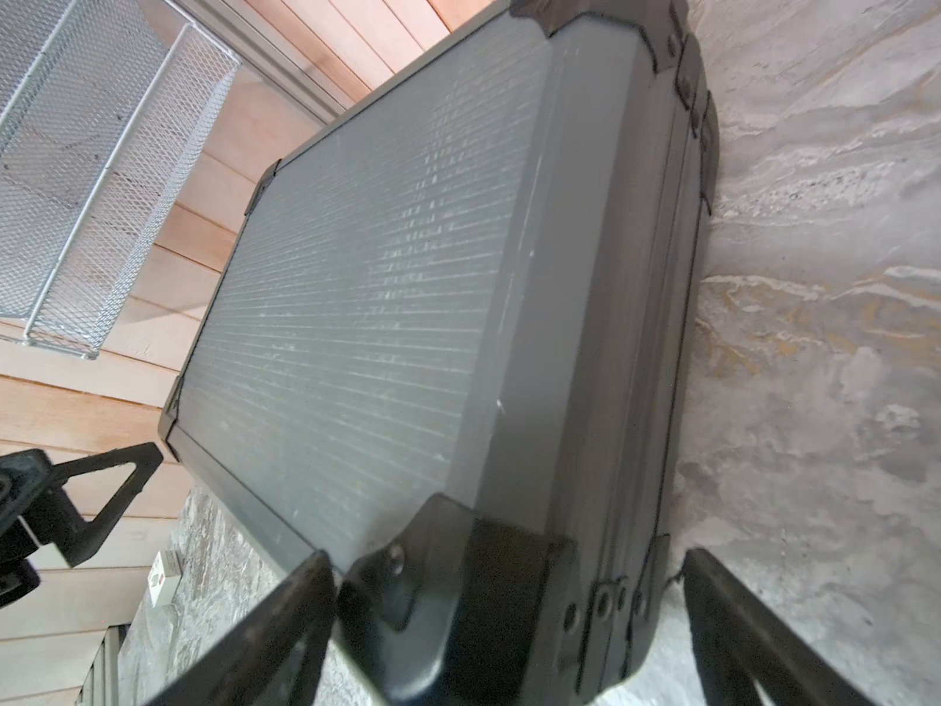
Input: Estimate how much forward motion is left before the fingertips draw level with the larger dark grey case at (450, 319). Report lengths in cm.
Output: 3.5 centimeters
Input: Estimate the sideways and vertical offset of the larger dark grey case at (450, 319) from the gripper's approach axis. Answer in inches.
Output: left 0.7 inches / up 1.9 inches
